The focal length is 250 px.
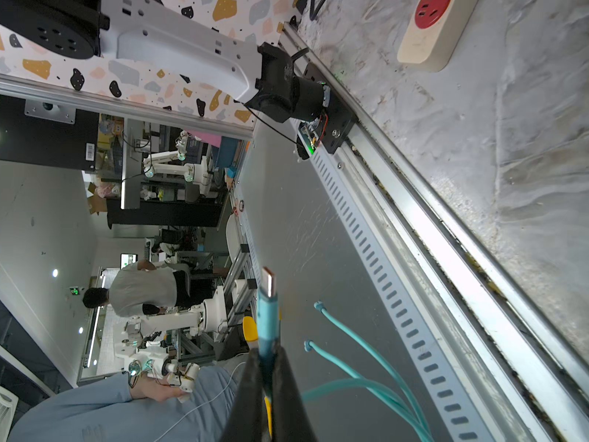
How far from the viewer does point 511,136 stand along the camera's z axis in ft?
0.761

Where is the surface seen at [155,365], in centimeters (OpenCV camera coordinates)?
(-46.1, 44.7, 77.5)

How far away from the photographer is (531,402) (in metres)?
0.218

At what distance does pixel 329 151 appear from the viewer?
43.0 cm

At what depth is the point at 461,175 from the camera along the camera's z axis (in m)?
0.264

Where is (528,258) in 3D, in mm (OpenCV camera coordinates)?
(184, 28, 220)

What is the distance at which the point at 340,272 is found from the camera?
0.403 m

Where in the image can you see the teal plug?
(268, 302)

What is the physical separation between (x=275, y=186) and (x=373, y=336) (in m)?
0.390

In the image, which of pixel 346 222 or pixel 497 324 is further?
pixel 346 222

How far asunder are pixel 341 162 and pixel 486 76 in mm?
193

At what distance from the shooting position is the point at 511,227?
0.229 metres

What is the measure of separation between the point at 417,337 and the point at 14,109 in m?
1.032

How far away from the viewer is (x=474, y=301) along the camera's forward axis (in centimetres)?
24.9

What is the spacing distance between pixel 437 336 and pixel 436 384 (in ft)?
0.149

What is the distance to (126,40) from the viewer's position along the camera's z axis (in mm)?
259

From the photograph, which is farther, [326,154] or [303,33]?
[303,33]

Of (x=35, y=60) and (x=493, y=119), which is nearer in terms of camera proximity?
(x=493, y=119)
